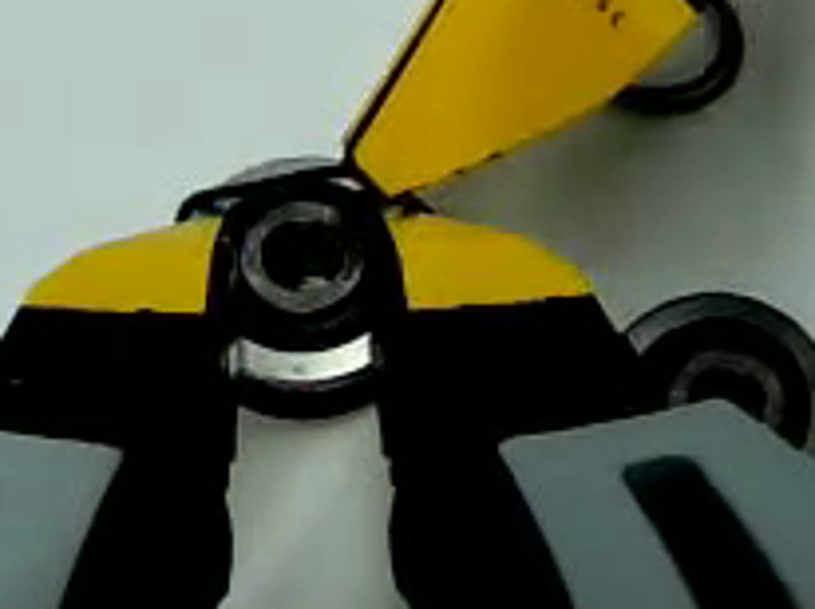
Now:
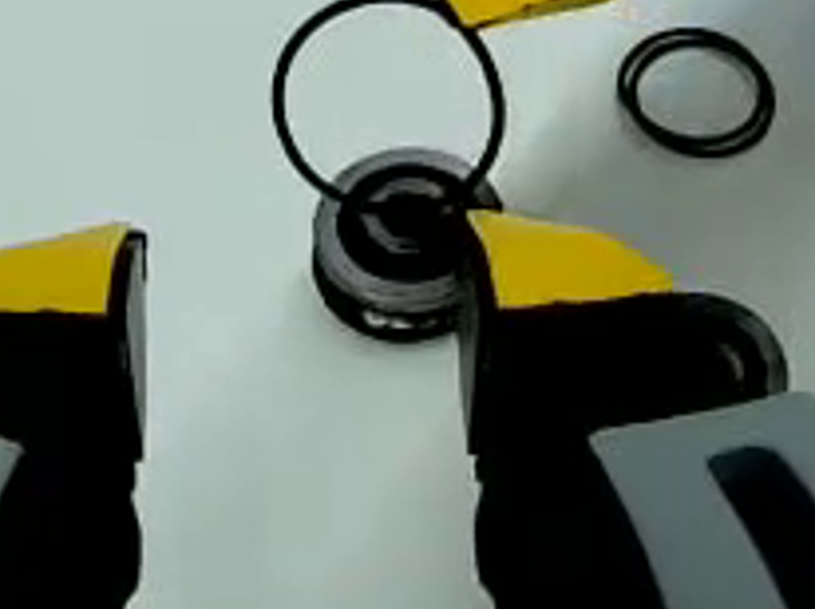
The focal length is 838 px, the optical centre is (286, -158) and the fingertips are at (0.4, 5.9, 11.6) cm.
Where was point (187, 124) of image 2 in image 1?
[40, 114]
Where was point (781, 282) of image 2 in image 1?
[755, 242]
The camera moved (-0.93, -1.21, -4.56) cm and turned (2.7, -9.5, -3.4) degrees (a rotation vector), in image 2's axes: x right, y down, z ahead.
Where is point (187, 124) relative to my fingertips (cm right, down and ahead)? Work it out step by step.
Same point in image 1: (40, 114)
Lens distortion: too large to triangulate
Estimated depth ≈ 22.1 cm
Right of the camera ≈ -2.7 cm
Down from the camera ≈ 7.8 cm
From the fingertips = (right, down, depth) - fingertips = (-2.7, 7.8, 22.1) - (0.4, 5.9, 11.6) = (-3.1, 1.9, 10.5) cm
Would the fingertips close on that exact spot? no
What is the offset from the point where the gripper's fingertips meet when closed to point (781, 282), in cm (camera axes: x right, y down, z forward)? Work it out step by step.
Same point in image 1: (755, 242)
Lens distortion: too large to triangulate
Estimated depth ≈ 15.2 cm
Right of the camera ≈ 11.6 cm
Down from the camera ≈ 10.4 cm
From the fingertips = (right, down, depth) - fingertips = (11.6, 10.4, 15.2) - (0.4, 5.9, 11.6) = (11.2, 4.5, 3.6) cm
Would the fingertips close on that exact spot? no
